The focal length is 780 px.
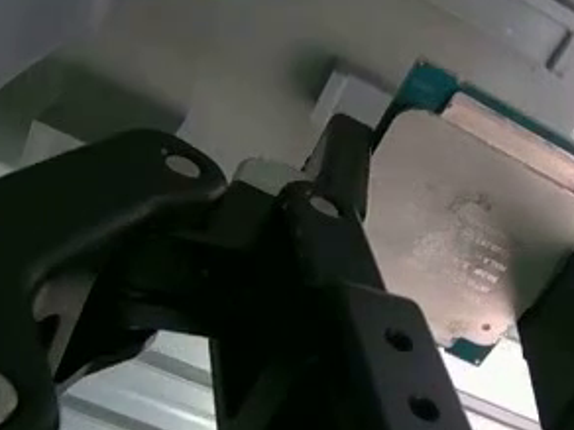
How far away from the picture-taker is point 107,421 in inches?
13.40

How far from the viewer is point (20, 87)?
260 millimetres

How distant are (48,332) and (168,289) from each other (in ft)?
0.06

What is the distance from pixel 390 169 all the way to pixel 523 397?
0.652 ft

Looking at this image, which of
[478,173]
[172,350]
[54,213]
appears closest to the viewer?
[54,213]

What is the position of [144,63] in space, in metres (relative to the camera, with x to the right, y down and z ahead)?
(-0.042, -0.046, 0.248)

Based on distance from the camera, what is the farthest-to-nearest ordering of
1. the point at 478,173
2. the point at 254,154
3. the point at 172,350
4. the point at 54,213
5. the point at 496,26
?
the point at 172,350 > the point at 254,154 > the point at 496,26 > the point at 478,173 > the point at 54,213

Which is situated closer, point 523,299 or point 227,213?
point 227,213

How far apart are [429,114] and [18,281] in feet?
0.25

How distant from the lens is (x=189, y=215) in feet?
0.34

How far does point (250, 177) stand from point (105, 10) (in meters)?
0.14

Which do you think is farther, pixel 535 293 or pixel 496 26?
pixel 496 26

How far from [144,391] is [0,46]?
0.599 feet

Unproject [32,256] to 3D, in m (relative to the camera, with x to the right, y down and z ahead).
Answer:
(-0.025, 0.004, 0.082)

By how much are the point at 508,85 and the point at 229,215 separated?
0.15 m

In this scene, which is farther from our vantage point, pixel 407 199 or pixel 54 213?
pixel 407 199

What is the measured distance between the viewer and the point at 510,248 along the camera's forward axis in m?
0.14

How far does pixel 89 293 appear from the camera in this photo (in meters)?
0.10

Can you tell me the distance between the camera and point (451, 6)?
0.21 meters

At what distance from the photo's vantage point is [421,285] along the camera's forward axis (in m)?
0.15

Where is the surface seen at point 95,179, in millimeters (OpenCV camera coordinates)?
(-23, -4, 98)

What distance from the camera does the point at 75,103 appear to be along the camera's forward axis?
258mm

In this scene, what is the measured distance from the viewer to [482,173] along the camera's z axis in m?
0.13
